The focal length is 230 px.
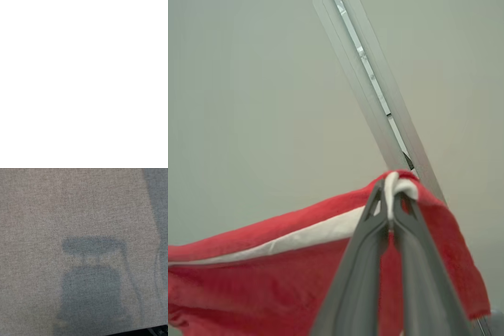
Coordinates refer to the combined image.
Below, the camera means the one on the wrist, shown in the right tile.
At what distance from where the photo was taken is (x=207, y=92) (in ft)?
1.61

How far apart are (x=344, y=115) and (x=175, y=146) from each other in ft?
1.35

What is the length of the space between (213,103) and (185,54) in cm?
11.1

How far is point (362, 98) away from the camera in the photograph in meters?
0.37

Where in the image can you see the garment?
(271, 280)

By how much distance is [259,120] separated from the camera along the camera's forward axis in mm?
457

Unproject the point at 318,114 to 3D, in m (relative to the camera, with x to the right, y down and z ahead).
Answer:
(-0.028, -0.092, 0.406)

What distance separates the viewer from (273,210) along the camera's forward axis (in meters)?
0.50

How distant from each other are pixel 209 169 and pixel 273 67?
265 millimetres

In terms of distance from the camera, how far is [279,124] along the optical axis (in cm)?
44.1

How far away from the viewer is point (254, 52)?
1.460 ft

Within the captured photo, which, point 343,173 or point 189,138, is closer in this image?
point 343,173

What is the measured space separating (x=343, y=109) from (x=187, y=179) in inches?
16.43

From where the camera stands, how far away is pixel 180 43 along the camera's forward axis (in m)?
0.49

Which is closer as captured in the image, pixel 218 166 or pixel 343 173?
pixel 343 173

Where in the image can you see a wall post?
(383, 117)

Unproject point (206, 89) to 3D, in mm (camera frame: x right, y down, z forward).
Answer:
(-248, -152, 492)

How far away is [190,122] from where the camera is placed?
1.739 feet
